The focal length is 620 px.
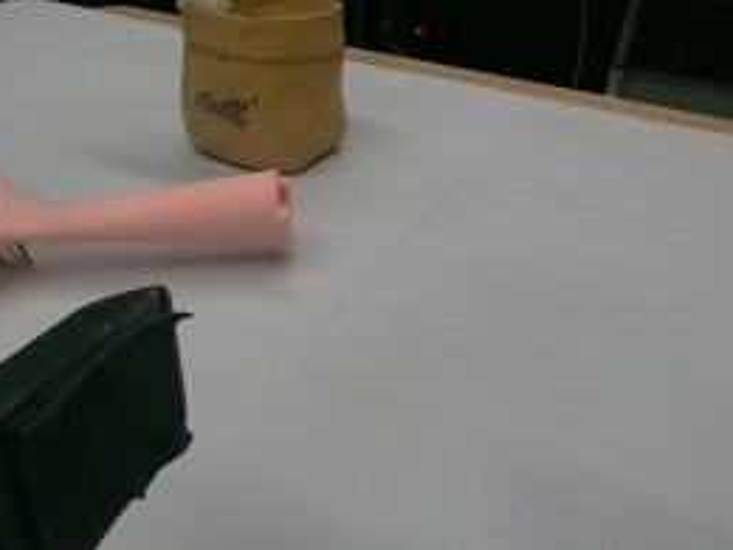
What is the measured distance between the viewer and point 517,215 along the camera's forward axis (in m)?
0.288

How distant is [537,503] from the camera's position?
16.0cm

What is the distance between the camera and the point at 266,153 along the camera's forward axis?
0.312m

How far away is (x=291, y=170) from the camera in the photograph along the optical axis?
31.9 cm

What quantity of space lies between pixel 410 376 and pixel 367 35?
189.8cm

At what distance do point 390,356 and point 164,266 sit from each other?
0.103 meters

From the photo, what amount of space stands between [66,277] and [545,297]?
0.185 metres

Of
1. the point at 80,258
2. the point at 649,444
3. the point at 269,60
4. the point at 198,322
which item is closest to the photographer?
the point at 649,444

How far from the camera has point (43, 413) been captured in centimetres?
6.4

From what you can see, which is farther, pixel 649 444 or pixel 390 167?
pixel 390 167

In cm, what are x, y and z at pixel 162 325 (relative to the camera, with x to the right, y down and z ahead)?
(-2.7, 0.7, 8.4)

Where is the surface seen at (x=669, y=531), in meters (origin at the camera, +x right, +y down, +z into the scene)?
(0.080, 0.067, 0.151)

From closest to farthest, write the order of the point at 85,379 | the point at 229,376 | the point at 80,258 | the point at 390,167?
the point at 85,379 → the point at 229,376 → the point at 80,258 → the point at 390,167

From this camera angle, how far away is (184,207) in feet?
0.776

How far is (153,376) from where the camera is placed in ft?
0.271

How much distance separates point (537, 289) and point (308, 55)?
0.154 metres

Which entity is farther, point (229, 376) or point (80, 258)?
point (80, 258)

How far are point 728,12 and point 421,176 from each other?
1505 millimetres

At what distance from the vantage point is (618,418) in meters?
0.183

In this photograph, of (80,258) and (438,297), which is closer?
(438,297)

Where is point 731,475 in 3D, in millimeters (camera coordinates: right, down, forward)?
(106, 58, 165)

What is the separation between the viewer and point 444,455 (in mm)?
174

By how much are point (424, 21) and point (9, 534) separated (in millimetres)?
2063
